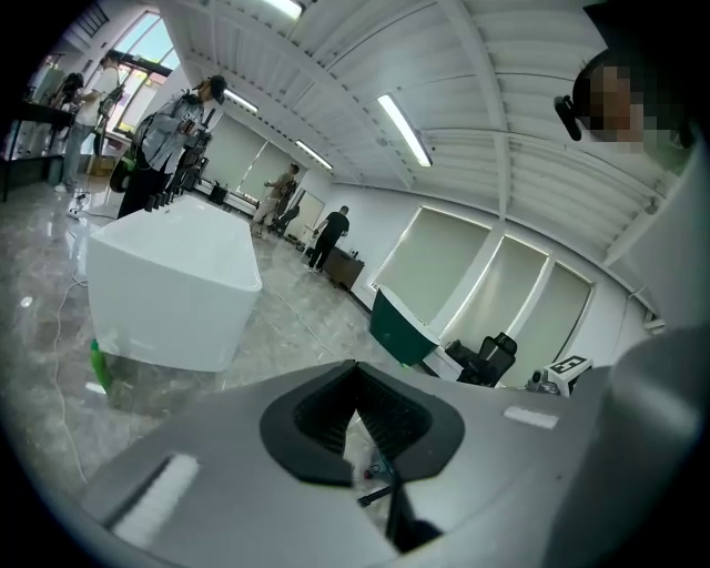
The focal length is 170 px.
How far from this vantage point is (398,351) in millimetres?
2122

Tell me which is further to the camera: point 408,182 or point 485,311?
point 408,182

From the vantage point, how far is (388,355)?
210.4cm

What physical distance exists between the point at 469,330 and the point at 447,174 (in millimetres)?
2584

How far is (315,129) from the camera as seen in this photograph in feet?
10.13

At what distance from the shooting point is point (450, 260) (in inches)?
105.74

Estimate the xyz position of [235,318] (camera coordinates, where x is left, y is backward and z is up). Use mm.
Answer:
(517, -643, -163)

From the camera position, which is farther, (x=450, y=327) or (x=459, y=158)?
(x=450, y=327)

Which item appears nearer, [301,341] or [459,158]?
[301,341]

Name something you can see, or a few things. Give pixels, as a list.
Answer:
- large white box [173,290]

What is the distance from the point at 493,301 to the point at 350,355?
2.25m

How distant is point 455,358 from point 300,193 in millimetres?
5880

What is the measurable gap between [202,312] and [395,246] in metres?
3.39

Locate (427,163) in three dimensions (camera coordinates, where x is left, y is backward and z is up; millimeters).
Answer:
(-1057, -1977, 1688)

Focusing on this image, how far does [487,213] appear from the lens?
2.35m

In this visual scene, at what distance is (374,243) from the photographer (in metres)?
3.82

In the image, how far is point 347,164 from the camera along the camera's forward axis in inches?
164.29

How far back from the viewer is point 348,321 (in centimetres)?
242.1
